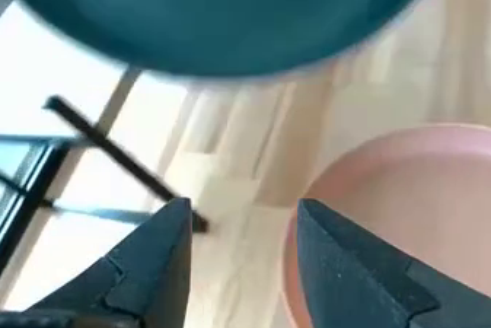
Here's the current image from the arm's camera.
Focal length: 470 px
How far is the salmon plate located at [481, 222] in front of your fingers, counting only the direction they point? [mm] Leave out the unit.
161
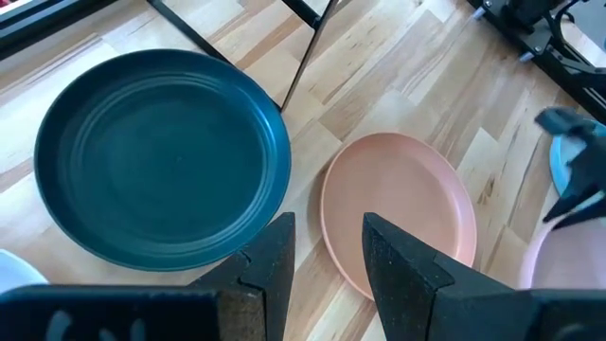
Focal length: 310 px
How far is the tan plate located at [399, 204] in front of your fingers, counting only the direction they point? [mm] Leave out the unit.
218
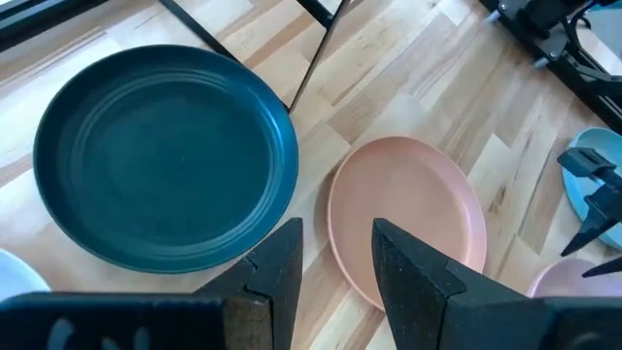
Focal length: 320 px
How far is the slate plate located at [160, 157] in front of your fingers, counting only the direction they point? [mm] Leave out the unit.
165
